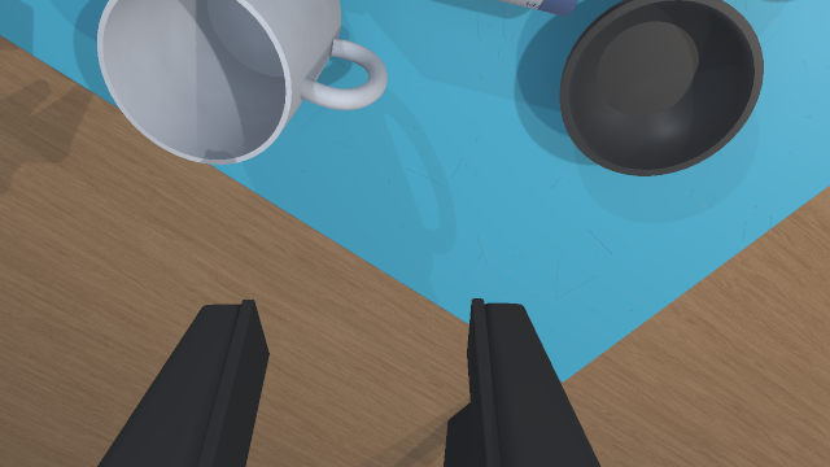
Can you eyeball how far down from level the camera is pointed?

55°

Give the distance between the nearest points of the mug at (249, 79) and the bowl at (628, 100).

3.6 in

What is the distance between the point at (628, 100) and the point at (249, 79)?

8.8 in

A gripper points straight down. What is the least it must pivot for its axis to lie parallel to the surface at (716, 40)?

46°

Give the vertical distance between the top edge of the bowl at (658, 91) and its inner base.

1.2 in

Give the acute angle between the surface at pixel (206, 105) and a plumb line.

1°

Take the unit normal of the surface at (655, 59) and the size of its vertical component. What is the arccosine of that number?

0°

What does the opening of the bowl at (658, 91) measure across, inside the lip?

3.6 in

